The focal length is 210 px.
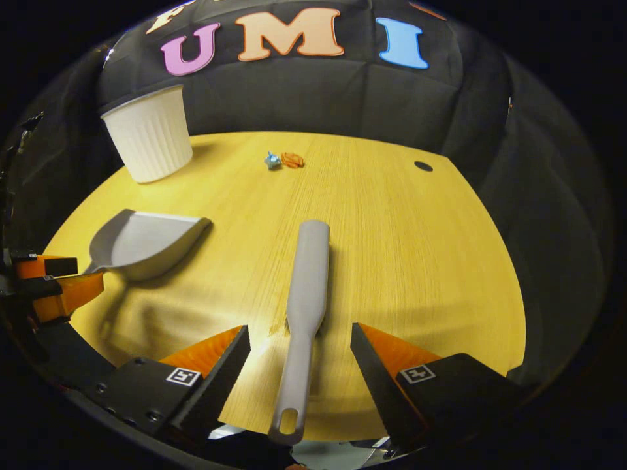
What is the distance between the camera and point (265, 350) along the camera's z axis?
0.180 m

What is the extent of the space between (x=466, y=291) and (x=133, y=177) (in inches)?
29.63

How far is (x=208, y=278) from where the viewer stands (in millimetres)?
235

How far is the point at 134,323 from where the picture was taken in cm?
17.2

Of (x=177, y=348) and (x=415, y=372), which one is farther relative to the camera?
(x=177, y=348)

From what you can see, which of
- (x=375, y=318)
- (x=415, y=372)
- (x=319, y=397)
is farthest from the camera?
(x=375, y=318)

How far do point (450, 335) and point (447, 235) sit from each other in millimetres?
195

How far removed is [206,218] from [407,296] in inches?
12.10

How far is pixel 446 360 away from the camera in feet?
0.239

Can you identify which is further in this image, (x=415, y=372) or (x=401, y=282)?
(x=401, y=282)

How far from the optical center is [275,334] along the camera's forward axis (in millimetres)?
194

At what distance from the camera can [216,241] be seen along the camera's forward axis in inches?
10.90

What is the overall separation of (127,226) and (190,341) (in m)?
0.288

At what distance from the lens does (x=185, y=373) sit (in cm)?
6.3

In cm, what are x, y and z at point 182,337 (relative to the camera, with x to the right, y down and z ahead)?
(-14.5, 13.0, 17.6)

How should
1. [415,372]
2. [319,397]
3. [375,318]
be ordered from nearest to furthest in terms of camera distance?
[415,372], [319,397], [375,318]

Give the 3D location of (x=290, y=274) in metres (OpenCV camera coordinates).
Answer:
(-0.028, 0.054, 0.248)

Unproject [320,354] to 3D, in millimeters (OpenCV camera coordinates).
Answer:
(9, 138, 182)

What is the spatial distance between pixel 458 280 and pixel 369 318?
0.161 metres

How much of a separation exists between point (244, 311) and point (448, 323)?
25.2 centimetres

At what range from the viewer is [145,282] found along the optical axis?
0.713ft

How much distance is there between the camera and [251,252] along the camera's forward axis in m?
0.268
